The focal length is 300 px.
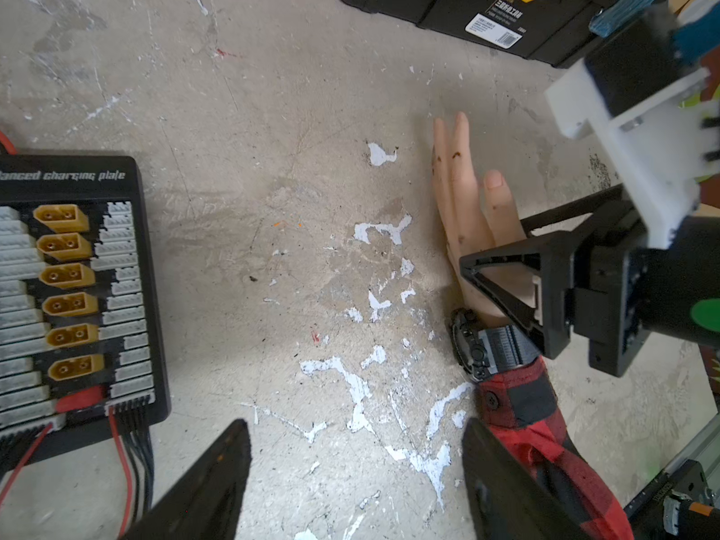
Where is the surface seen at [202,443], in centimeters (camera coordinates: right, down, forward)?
(-9.3, 9.5, 17.9)

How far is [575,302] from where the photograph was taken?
6.04 inches

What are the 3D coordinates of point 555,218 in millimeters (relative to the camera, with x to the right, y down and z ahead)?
(144, -36, 222)

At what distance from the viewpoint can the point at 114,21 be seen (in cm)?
19.7

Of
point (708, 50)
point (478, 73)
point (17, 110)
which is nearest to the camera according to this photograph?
point (708, 50)

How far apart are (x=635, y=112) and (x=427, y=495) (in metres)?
0.260

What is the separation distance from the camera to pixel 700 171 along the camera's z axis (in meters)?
0.132

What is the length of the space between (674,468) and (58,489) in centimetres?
62.2

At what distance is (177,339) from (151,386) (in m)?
0.029

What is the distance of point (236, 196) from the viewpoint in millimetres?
212

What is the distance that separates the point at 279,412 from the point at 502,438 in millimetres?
172

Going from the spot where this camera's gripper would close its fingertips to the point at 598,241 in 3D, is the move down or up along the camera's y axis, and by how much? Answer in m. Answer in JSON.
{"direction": "up", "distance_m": 0.062}

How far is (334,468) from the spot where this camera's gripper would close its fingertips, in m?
0.139

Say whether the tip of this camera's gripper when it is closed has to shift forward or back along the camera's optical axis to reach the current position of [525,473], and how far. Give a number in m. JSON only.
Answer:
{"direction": "back", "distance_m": 0.024}

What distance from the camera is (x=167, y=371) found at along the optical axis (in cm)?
17.8

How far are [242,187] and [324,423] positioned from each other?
165mm

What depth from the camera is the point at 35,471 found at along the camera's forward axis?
0.146 metres

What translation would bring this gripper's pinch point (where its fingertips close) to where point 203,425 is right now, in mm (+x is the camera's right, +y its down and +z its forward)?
(-93, 37, 85)

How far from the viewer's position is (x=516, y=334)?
22.0 centimetres

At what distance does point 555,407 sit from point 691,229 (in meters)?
0.153

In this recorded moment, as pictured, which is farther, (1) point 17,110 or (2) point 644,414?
(2) point 644,414

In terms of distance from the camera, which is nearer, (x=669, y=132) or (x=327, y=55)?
(x=669, y=132)

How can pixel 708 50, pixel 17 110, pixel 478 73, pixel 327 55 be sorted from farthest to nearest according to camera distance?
pixel 478 73 → pixel 327 55 → pixel 17 110 → pixel 708 50

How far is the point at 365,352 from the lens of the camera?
23.4 cm

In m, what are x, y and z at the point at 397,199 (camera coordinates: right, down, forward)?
(0.034, -0.060, 0.274)

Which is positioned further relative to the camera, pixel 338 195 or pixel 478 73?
pixel 478 73

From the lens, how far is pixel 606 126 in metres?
0.140
